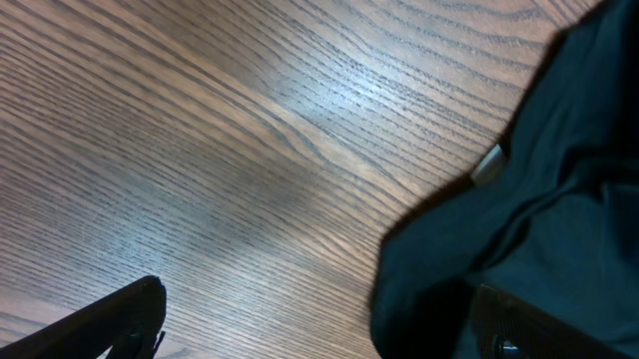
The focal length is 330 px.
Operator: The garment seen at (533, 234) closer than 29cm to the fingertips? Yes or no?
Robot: yes
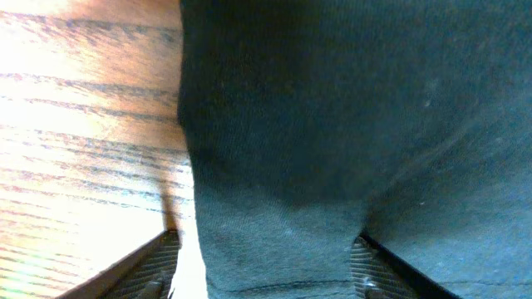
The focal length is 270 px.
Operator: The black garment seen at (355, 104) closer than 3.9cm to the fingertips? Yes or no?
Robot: no
